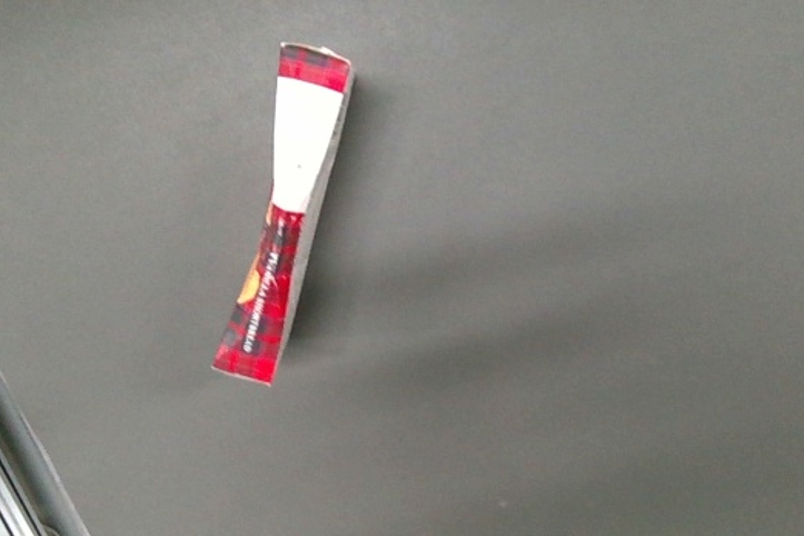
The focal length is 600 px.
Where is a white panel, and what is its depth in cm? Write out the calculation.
Location: (304, 137)
Edge pixels: (279, 206), (311, 83)
Span in the image = sqrt((311 - 279)**2 + (206 - 83)**2) = 127 px
Actual span ~ 7.4 cm
Distance = focal length * actual span / span in the image = 600 * 7.4 / 127 = 35.0 cm
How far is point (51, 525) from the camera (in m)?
0.568
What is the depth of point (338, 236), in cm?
48.0
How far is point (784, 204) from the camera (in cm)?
47.7
